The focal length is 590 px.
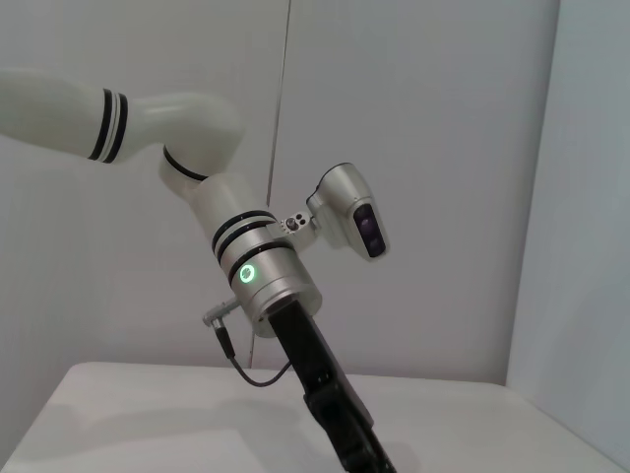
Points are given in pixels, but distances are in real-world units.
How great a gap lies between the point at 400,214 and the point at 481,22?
0.28m

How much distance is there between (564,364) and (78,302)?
616 millimetres

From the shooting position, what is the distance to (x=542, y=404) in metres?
0.80

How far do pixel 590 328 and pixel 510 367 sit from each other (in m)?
0.18

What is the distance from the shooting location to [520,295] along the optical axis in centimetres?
86.1

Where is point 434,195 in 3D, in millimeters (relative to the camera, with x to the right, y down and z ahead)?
(157, -59, 826)

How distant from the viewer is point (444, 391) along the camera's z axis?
2.674 feet

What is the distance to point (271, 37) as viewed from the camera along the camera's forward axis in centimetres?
74.9

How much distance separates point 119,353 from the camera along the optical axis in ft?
2.52

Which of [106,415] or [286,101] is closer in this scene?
[106,415]

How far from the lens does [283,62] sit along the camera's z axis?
2.484 feet

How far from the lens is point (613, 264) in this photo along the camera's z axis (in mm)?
693

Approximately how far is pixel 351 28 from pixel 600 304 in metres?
0.46

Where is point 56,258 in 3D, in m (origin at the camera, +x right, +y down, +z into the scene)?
(-0.324, 0.025, 0.736)

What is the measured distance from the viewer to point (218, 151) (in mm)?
509

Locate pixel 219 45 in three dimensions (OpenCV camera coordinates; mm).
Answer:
(-126, -237, 738)

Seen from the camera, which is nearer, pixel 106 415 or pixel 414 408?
pixel 106 415

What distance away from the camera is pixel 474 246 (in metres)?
0.85

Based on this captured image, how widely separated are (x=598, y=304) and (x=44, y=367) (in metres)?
0.68

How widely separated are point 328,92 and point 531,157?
30.4 centimetres

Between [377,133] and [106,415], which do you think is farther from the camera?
[377,133]
